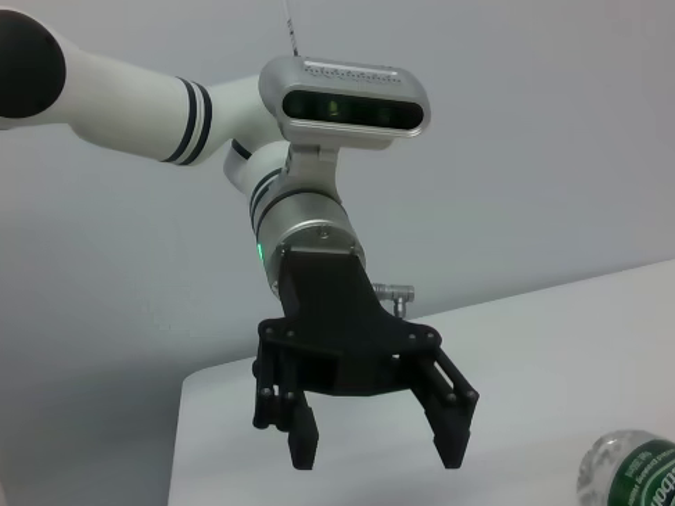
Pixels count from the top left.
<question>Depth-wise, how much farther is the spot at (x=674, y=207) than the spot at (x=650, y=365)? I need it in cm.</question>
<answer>Approximately 23 centimetres.</answer>
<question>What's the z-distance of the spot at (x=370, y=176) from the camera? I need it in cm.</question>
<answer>Approximately 89 centimetres.</answer>
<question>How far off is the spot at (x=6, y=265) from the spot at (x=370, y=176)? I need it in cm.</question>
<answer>Approximately 38 centimetres.</answer>
